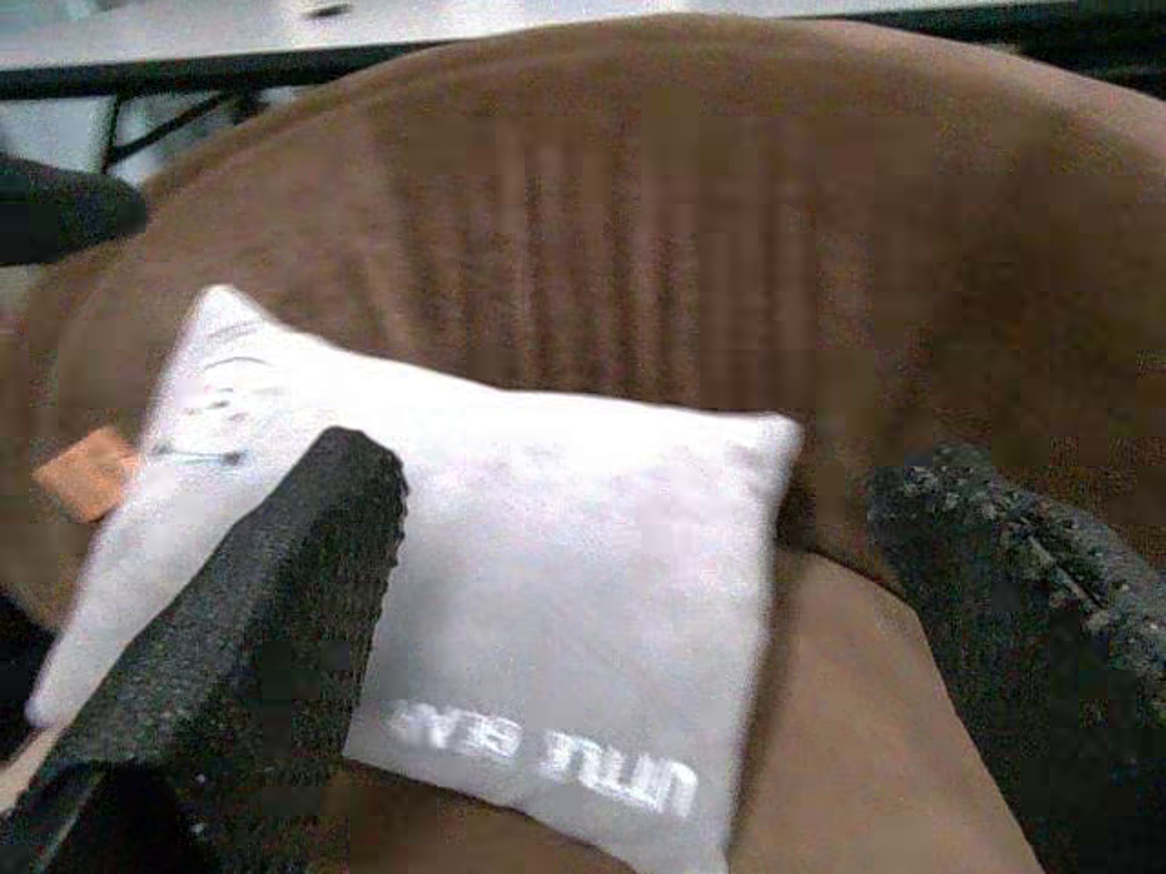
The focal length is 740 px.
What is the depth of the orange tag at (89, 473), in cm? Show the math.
True size ≈ 5.8 cm
Edges: (60, 503), (124, 439)
Size in pixels = √((124 - 60)² + (503 - 439)²) = 91 px
Depth = focal length · true size / size in pixels = 740 · 5.8 / 91 = 47.2 cm
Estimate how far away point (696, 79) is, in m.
0.53
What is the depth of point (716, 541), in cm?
40.4
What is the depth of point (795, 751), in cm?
45.2
